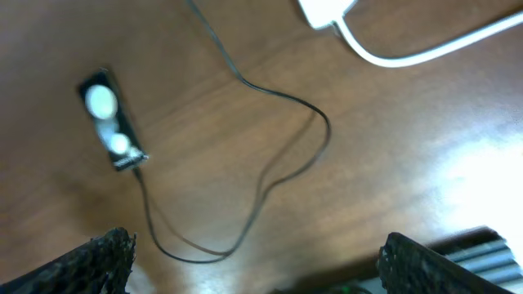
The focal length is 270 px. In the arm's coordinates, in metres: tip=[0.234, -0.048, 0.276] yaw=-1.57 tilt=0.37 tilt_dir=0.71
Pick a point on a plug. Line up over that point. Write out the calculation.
Plug: pixel (324, 11)
Where the gripper would land: (311, 141)
Offset right in the image ≈ 0.011 m
Offset up in the image ≈ 0.163 m
Image right, in the arm's axes = (cos(yaw), sin(yaw)) = (cos(-1.57), sin(-1.57)) = (0.001, -1.000)
Image up, in the arm's axes = (-sin(yaw), cos(yaw)) = (1.000, 0.001)
Move = offset right * image right + offset up * image up = 0.011 * (0.001, -1.000) + 0.163 * (1.000, 0.001) = (0.163, -0.011) m
Target = tip + move = (0.234, -0.048) + (0.163, -0.011) = (0.397, -0.059) m
Distance to move = sqrt(0.163^2 + (-0.011)^2) = 0.163 m
Lined up already (within 0.02 m)? 0.163 >= 0.02, so no
